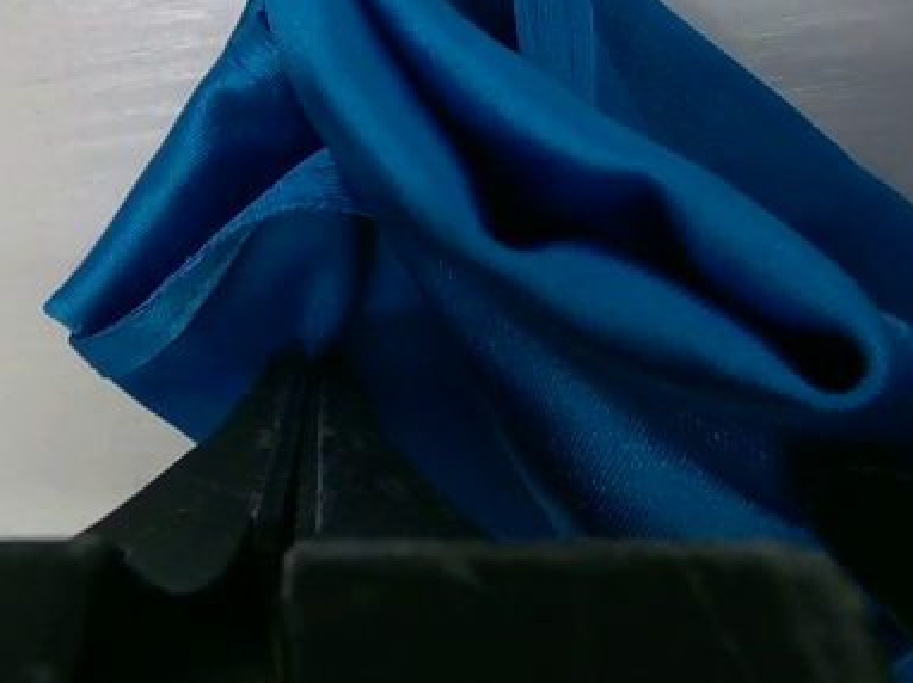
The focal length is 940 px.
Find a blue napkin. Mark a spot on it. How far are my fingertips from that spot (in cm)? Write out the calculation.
Where the fingertips would meet: at (311, 375), depth ≈ 14.9 cm
Blue napkin: at (462, 165), depth ≈ 10.6 cm
Ahead = object depth - fingertip depth = 10.6 - 14.9 = -4.3 cm
Right of the fingertips ≈ 1.9 cm
Down from the fingertips ≈ -2.8 cm
Distance = sqrt(ahead^2 + right^2 + down^2) = sqrt((-4.3)^2 + 1.9^2 + (-2.8)^2) = 5.5 cm
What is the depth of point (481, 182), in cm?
10.7
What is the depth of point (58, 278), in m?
0.159
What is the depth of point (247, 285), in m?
0.130
